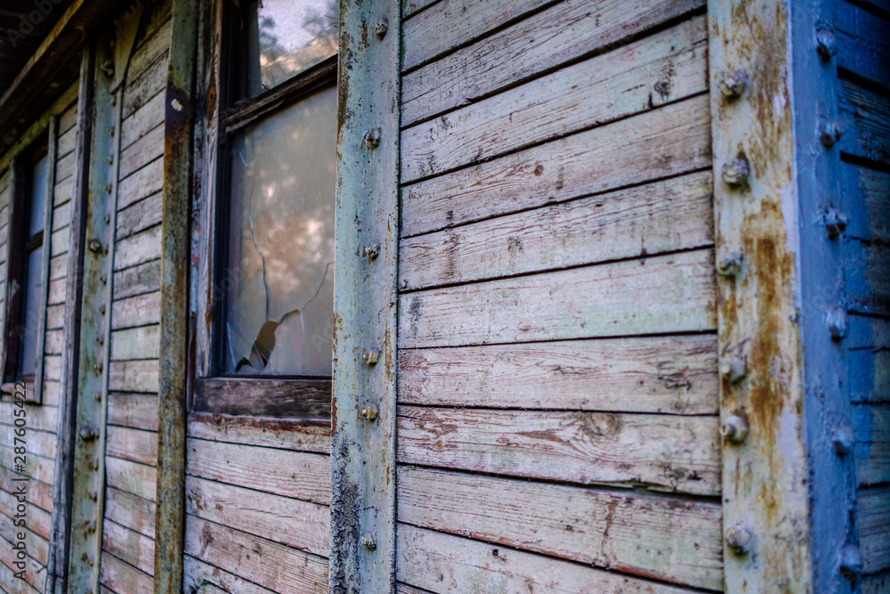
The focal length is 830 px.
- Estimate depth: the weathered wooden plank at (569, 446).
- ~1.56 metres
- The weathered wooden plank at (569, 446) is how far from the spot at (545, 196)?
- ~0.49 metres
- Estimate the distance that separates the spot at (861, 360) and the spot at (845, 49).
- ~0.55 metres
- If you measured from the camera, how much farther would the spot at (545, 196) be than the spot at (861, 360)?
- ~0.21 metres
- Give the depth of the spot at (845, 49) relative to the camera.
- ~1.46 metres
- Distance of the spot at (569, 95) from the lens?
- ~1.62 metres
